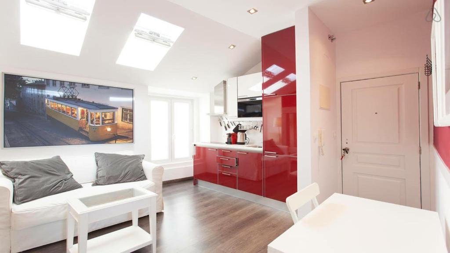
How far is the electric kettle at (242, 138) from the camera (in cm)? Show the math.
Opposite edges: (242, 132), (242, 144)
True size ≈ 24.6 cm
Size in pixels = 144 - 132 = 12 px
Focal length ≈ 210 px
Depth = focal length × true size / size in pixels = 210 × 24.6 / 12 = 430.5 cm
